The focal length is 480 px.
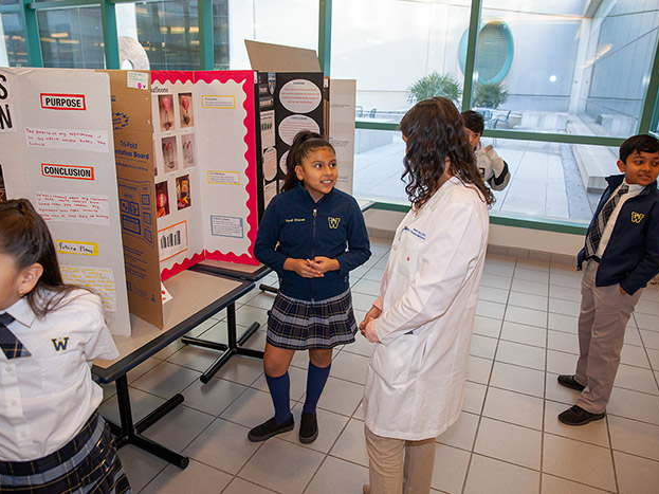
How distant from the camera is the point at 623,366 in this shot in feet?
10.4

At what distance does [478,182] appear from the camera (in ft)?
4.85

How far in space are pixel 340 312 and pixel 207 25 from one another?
17.4ft

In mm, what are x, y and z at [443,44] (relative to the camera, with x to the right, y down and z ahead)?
(1272, -2253, 5401)

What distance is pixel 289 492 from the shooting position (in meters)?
2.08

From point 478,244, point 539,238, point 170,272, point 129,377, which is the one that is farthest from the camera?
point 539,238

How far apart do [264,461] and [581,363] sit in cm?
190

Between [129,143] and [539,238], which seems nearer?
[129,143]

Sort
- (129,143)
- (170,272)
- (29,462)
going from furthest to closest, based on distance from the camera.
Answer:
(170,272) > (129,143) > (29,462)

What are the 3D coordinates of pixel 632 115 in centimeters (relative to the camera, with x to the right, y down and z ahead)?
(298, -129, 482)

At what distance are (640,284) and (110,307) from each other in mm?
2322

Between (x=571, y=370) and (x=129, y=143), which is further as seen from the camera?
(x=571, y=370)

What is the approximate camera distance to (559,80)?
16.9 feet

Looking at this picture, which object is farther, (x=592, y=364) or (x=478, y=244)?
(x=592, y=364)

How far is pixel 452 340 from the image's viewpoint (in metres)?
1.54

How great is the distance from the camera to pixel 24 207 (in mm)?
1143

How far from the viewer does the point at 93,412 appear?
4.38ft

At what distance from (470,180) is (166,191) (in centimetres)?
139

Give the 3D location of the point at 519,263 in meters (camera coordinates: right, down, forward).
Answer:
(1.98, 0.18, 5.05)

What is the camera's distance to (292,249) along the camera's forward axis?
2123mm

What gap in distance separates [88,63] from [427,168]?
7.57 m

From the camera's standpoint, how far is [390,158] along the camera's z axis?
599 cm

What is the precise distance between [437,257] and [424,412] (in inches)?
20.9
